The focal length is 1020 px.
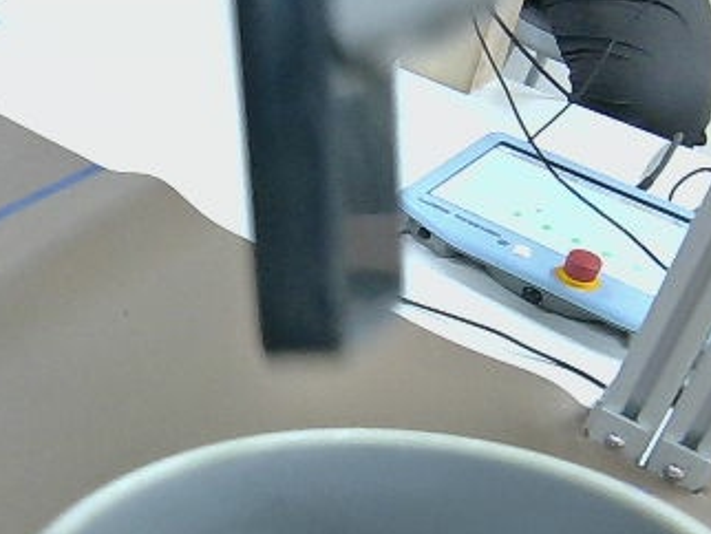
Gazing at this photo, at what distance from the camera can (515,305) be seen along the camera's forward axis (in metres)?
0.840

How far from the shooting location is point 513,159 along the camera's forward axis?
1008 mm

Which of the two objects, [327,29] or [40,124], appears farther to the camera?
[40,124]

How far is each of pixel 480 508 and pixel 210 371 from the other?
0.416 meters

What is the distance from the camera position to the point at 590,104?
1363 millimetres

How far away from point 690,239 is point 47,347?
1.059ft

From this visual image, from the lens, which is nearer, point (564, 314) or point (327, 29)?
point (327, 29)

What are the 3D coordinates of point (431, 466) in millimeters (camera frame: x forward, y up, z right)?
(136, -27, 10)

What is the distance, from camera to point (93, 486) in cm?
45.4

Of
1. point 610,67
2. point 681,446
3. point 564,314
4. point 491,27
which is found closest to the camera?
point 681,446

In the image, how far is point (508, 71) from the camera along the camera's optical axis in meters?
1.245

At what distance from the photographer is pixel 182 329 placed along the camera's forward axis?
564mm

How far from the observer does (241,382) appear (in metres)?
0.537

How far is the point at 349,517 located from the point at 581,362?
67.9cm

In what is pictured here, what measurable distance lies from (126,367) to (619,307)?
0.437 m

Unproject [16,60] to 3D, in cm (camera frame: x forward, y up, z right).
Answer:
(104.4, 21.3, -34.9)

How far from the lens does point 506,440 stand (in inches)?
21.40

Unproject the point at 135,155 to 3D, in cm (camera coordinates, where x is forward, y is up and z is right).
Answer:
(93.2, 10.2, -20.1)

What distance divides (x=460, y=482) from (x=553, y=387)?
1.523 feet

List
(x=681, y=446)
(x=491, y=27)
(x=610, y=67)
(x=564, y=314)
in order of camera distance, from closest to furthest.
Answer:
(x=681, y=446), (x=564, y=314), (x=491, y=27), (x=610, y=67)

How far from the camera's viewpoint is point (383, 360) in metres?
0.579

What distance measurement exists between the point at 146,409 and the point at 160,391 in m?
0.016
